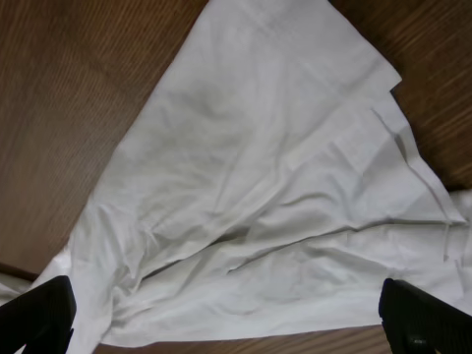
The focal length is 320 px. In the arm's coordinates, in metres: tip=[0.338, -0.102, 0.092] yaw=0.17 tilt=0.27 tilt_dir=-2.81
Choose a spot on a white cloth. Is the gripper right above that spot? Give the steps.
White cloth: pixel (270, 202)
Where the gripper would land: (282, 158)
Error right in the image ≈ -0.005 m
Error up in the image ≈ -0.031 m
Image right, in the arm's axes = (cos(yaw), sin(yaw)) = (cos(0.17), sin(0.17)) = (0.986, 0.169)
Image up, in the arm's axes = (-sin(yaw), cos(yaw)) = (-0.169, 0.986)
Move = error right × image right + error up × image up = -0.005 × (0.986, 0.169) + (-0.031) × (-0.169, 0.986) = (0.000, -0.031) m
New position = tip + move = (0.338, -0.102) + (0.000, -0.031) = (0.338, -0.133) m
Length of the move = √(0.000² + (-0.031)²) = 0.031 m
Lined up (within 0.02 m)? 0.031 ≥ 0.02, so no
